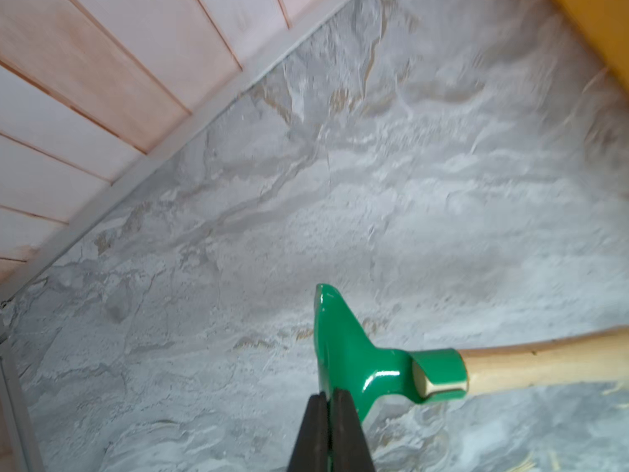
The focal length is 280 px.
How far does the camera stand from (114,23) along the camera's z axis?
8.94 inches

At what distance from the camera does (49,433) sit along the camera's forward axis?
264 mm

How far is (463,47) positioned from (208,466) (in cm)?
37.1

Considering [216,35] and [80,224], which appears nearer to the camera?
[216,35]

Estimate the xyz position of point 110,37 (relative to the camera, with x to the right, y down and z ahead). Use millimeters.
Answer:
(-158, -144, 232)

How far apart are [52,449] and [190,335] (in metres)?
0.17

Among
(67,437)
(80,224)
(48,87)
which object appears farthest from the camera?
(80,224)

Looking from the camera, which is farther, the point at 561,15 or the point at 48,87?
the point at 48,87

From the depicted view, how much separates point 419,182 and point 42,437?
39.5 cm

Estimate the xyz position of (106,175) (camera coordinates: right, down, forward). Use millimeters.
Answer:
(-221, -60, 315)

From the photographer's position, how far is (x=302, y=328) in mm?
216

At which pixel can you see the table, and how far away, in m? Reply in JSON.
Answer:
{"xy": [327, 183], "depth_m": 0.235}

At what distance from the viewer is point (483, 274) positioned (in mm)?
189

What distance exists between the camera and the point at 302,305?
8.66 inches

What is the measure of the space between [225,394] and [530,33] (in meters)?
0.36

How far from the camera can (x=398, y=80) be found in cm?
23.5

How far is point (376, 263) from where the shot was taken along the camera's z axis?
21.0 cm

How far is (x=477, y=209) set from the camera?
0.20 metres
